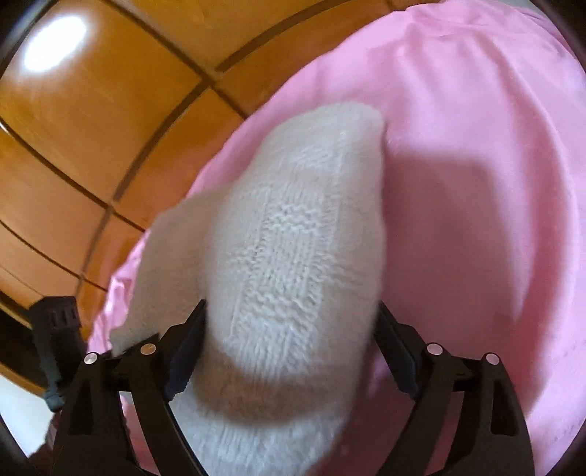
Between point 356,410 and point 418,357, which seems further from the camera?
point 356,410

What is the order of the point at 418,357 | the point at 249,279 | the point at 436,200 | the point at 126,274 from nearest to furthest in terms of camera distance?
the point at 418,357
the point at 249,279
the point at 436,200
the point at 126,274

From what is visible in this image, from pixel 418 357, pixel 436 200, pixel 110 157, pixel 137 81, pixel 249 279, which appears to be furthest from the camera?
pixel 110 157

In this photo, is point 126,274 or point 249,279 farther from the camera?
point 126,274

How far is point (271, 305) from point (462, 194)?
0.140 metres

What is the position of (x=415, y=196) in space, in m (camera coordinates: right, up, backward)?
(0.085, 0.034, -0.140)

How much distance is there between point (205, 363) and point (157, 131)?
1.463ft

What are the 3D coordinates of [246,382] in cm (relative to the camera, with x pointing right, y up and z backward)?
(-1.9, -5.5, -7.8)

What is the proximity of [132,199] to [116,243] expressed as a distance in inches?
6.99

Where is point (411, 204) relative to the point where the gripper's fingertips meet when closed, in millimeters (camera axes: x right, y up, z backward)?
(80, 65, -11)

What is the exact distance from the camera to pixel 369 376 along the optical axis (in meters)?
0.108

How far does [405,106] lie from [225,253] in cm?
21.2

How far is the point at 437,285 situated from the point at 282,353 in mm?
94

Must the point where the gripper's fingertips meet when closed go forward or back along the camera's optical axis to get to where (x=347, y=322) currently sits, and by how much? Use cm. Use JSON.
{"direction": "back", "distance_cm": 4.1}

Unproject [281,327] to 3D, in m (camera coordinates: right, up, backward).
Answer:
(-0.005, -0.031, -0.083)

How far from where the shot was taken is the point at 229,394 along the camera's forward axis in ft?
0.254

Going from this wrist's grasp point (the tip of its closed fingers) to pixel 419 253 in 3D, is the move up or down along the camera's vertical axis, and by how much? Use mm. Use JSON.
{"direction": "up", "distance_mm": 32}

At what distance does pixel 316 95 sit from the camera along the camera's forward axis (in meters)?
0.266

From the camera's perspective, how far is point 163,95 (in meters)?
0.301

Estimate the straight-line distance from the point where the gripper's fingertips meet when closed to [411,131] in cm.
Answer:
17.3

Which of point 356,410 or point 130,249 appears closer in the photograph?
point 356,410

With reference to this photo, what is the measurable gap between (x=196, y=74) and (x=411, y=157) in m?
0.385

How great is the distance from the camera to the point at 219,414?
0.076 metres

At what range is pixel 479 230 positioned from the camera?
0.347ft

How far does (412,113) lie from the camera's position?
0.545 ft

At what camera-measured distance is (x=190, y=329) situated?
8.6 cm

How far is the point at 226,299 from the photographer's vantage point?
9.7cm
